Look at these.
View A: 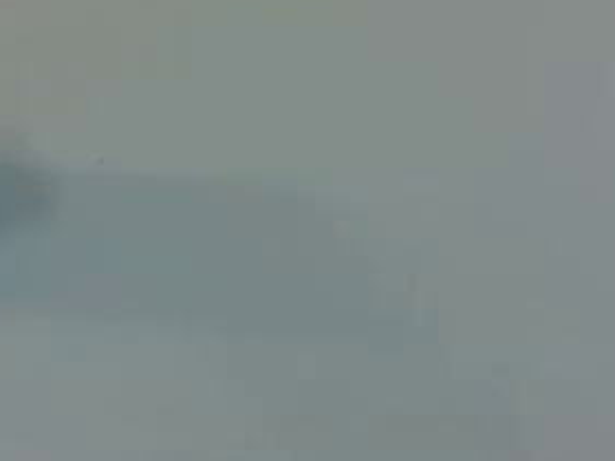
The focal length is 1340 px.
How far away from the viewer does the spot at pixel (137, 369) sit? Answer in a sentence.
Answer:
Relative to the camera, the spot at pixel (137, 369) sits at a depth of 46.1 centimeters.
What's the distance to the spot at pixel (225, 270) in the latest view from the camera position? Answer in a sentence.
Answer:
Seen from the camera, the spot at pixel (225, 270) in the latest view lies at a depth of 49.2 centimeters.
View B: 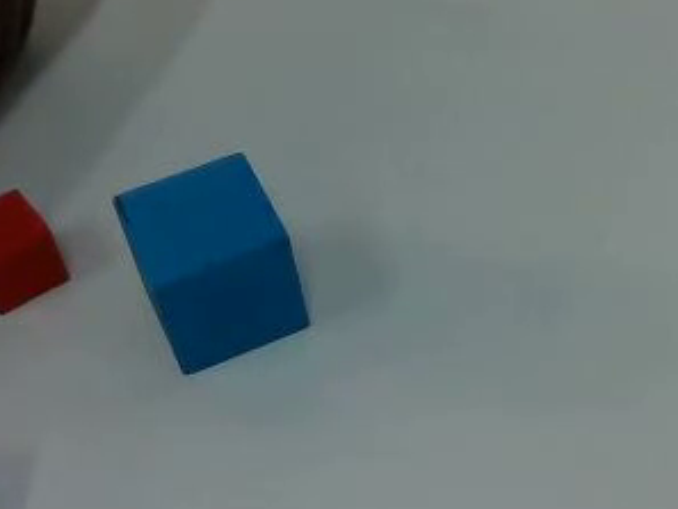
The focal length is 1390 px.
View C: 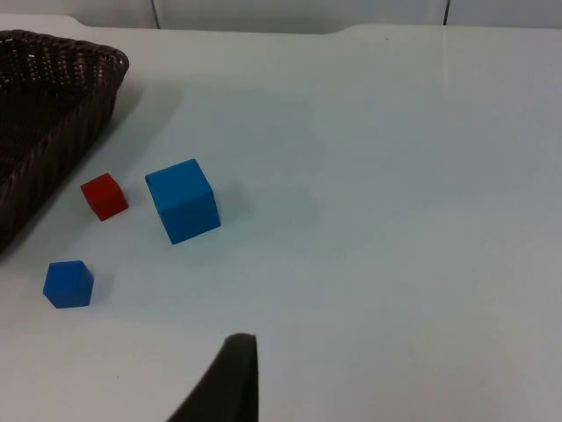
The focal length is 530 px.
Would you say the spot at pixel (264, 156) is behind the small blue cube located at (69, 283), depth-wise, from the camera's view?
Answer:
Yes.
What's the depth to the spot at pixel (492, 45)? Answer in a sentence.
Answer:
Measured from the camera, the spot at pixel (492, 45) is 67.7 centimeters away.
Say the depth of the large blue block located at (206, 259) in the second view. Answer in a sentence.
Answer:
The large blue block located at (206, 259) in the second view is at a depth of 47.2 centimeters.
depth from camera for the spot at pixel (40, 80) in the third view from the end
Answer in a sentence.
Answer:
The camera's distance to the spot at pixel (40, 80) in the third view from the end comes out to 55.3 centimeters.
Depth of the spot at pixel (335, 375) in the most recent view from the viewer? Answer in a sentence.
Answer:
The camera depth at the spot at pixel (335, 375) in the most recent view is 40.5 centimeters.
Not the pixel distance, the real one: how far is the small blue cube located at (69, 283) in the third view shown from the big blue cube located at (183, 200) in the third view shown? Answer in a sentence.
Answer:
The big blue cube located at (183, 200) in the third view shown lies at a distance from the small blue cube located at (69, 283) in the third view shown of about 11.4 centimeters.
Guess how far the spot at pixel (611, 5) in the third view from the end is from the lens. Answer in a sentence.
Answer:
From where the picture was taken, the spot at pixel (611, 5) in the third view from the end is about 59.8 centimeters away.
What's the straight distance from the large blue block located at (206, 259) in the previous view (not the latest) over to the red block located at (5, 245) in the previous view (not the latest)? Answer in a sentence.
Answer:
Between the large blue block located at (206, 259) in the previous view (not the latest) and the red block located at (5, 245) in the previous view (not the latest), the distance is 9.0 centimeters.
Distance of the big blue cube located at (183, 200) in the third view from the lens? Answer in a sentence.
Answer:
The distance from the camera to the big blue cube located at (183, 200) in the third view is 46.5 centimeters.
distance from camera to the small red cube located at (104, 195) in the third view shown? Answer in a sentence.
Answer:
The distance between the lens and the small red cube located at (104, 195) in the third view shown is 50.5 centimeters.
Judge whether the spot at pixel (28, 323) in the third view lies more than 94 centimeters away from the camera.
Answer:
No.
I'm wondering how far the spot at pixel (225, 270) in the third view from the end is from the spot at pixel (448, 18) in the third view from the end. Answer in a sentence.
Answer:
In the real scene, the spot at pixel (448, 18) in the third view from the end and the spot at pixel (225, 270) in the third view from the end are separated by 16.8 centimeters, point to point.
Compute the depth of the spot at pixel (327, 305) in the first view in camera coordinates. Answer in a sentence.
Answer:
The camera depth at the spot at pixel (327, 305) in the first view is 48.4 centimeters.
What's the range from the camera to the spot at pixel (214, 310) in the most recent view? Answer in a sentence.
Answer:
The spot at pixel (214, 310) in the most recent view appears at a camera distance of 44.7 centimeters.
